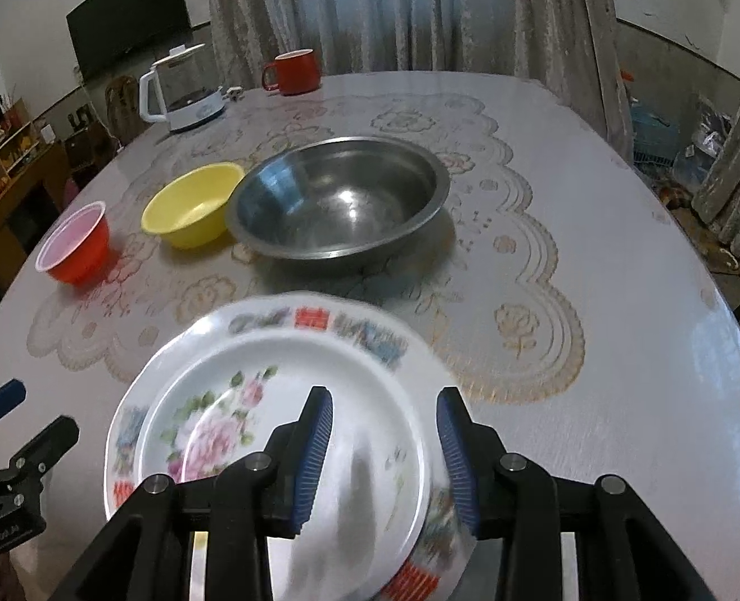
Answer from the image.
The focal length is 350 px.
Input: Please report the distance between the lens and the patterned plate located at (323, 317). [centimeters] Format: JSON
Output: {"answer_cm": 19.2}
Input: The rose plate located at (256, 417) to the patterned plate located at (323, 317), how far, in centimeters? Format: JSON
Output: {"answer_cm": 6.8}
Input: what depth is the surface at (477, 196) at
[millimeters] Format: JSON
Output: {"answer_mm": 316}
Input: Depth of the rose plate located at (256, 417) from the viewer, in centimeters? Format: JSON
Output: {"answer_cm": 17.7}
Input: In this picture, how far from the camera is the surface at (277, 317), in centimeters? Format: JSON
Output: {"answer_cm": 19.6}
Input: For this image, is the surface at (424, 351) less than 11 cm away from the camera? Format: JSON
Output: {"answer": false}
